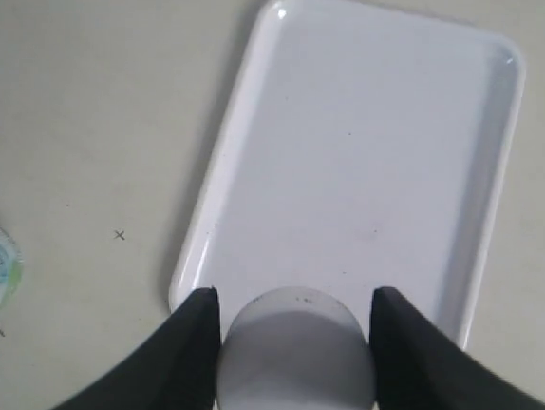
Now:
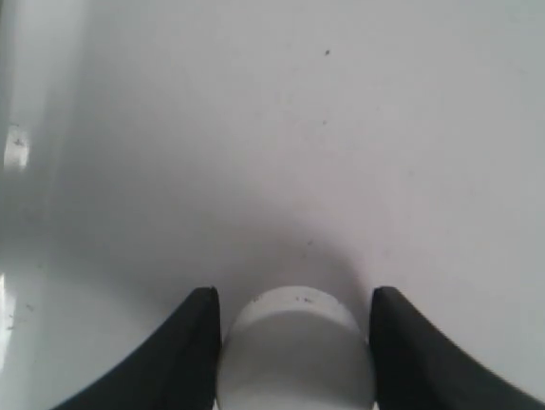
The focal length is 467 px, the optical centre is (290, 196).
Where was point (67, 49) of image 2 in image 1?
[256, 119]
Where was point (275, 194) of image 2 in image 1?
[334, 181]
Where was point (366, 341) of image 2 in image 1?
on the gripper
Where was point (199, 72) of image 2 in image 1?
[308, 132]
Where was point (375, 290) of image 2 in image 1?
on the gripper
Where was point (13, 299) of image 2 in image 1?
[218, 217]
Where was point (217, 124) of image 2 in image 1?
[313, 152]
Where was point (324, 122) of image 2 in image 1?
[355, 155]
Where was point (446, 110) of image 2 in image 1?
[403, 155]
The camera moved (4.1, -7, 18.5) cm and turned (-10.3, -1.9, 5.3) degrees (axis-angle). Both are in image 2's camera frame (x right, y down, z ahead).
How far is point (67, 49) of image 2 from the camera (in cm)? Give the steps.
In image 1: (256, 119)
Lens distortion: small
Corrected for the turn = (256, 119) rotated by (10.3, 1.9, -5.3) degrees = (259, 33)
Shift in x = 259 - 67 = 192 px
Pixels from centre = 259 - 290 = -31 px
Depth = (focal length × move right - pixels from centre × move ahead) / shift = (467 × 4.1 - (-31) × 18.5) / 192 = (1914.7 - (-573.5)) / 192 = 2488.2 / 192 = 13.0 cm
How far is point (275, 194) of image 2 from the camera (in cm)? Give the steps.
In image 1: (334, 181)
Lens distortion: small
Corrected for the turn = (334, 181) rotated by (10.3, 1.9, -5.3) degrees = (345, 91)
Shift in y = 91 - 194 = -103 px
Pixels from centre = 91 - 196 = -105 px
Depth = (focal length × move down - pixels from centre × move ahead) / shift = (467 × (-7) - (-105) × 18.5) / (-103) = (-3269 - (-1942.5)) / (-103) = -1326.5 / (-103) = 12.9 cm
